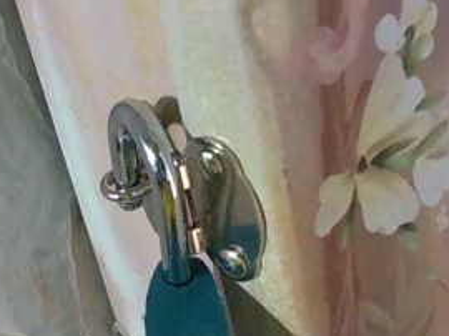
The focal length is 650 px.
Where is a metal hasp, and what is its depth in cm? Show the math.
Pixel: (192, 185)
Endpoints: (117, 104), (247, 280)
Size in the image = sqrt((247 - 117)**2 + (280 - 104)**2) = 219 px
True size ~ 3.2 cm
Distance from the camera = focal length * true size / size in the image = 650 * 3.2 / 219 = 9.5 cm
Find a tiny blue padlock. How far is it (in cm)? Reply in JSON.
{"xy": [188, 335], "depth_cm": 8.7}
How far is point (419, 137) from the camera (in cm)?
9.7
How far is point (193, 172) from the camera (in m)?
0.091
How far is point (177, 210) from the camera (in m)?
0.090
